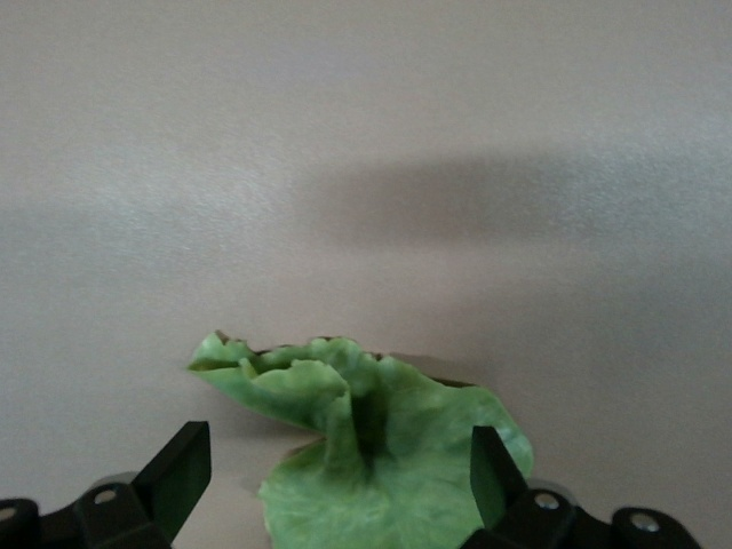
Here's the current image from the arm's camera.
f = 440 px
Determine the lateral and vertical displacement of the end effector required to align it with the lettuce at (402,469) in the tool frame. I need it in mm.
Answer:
23 mm right, then 13 mm down
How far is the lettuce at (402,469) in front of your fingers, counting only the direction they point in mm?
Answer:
About 8 mm
